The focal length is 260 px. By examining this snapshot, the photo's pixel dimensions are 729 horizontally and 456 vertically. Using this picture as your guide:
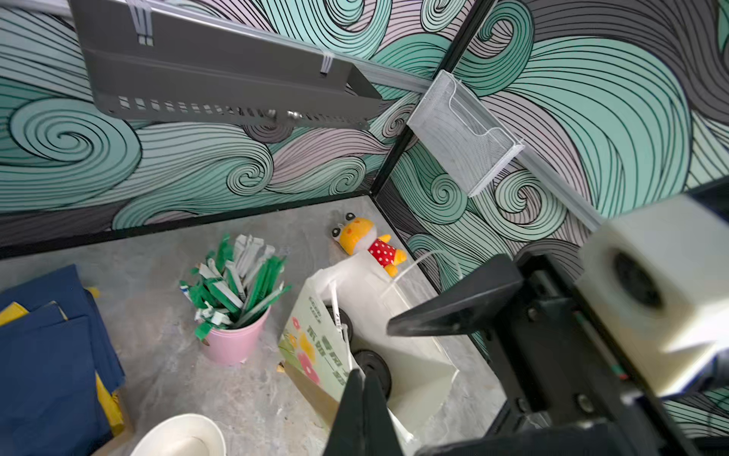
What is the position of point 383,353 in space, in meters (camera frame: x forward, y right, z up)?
(0.452, 0.043, -0.196)

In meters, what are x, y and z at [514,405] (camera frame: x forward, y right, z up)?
(0.155, 0.095, -0.097)

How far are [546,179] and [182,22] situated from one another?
717mm

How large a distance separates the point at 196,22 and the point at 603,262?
486 millimetres

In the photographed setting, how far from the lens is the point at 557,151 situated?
574 mm

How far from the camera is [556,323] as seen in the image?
0.425 ft

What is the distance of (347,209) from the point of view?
33.48 inches

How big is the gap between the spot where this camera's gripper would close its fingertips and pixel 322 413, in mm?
434

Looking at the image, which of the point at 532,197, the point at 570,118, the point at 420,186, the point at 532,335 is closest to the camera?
the point at 532,335

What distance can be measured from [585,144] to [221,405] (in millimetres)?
845

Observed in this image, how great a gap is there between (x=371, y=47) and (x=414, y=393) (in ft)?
2.085

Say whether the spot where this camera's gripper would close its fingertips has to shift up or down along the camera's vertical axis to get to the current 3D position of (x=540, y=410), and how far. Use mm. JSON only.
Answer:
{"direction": "down", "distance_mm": 41}

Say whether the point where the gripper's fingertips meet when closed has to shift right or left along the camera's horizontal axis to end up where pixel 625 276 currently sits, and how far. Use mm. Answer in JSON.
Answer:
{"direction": "right", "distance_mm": 90}

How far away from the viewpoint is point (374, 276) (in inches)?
16.11

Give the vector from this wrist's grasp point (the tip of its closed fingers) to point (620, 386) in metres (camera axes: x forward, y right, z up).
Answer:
(0.017, 0.115, -0.011)

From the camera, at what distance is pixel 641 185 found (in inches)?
19.35

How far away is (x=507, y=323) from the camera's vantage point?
0.168 m

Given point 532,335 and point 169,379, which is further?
point 169,379

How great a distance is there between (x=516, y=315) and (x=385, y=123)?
0.719 meters

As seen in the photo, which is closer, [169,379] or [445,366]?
[445,366]

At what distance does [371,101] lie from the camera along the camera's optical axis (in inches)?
18.06

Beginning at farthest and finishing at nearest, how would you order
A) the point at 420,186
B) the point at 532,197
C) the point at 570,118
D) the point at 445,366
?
the point at 420,186, the point at 532,197, the point at 570,118, the point at 445,366

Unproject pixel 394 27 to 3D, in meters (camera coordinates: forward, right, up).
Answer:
(0.550, 0.077, 0.417)

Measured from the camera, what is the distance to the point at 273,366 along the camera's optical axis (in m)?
0.496

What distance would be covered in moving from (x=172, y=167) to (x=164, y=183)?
0.130ft

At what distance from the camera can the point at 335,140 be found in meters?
0.719

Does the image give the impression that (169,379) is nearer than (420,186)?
Yes
